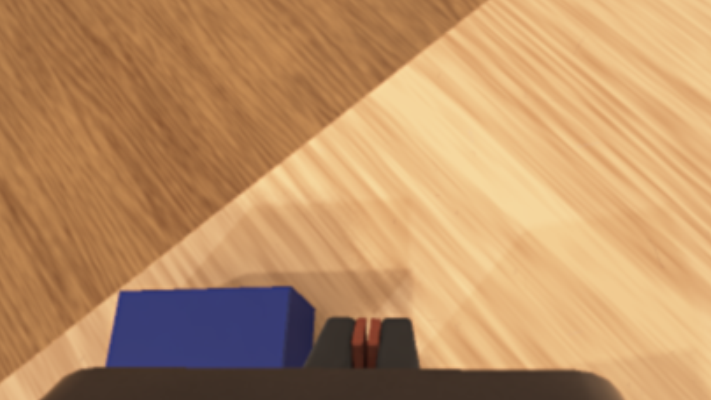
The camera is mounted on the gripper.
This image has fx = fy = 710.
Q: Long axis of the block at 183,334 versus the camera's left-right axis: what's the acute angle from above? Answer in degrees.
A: 3°
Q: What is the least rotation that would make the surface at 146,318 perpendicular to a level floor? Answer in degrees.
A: 90°
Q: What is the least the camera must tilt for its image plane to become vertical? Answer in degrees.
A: 62°
